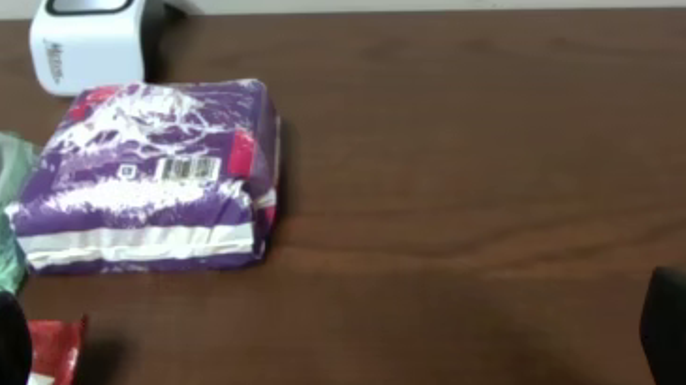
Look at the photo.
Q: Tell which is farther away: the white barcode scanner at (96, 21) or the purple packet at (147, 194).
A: white barcode scanner
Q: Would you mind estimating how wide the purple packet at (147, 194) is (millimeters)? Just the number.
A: 130
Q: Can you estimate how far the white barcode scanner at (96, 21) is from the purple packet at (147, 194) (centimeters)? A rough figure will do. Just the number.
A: 22
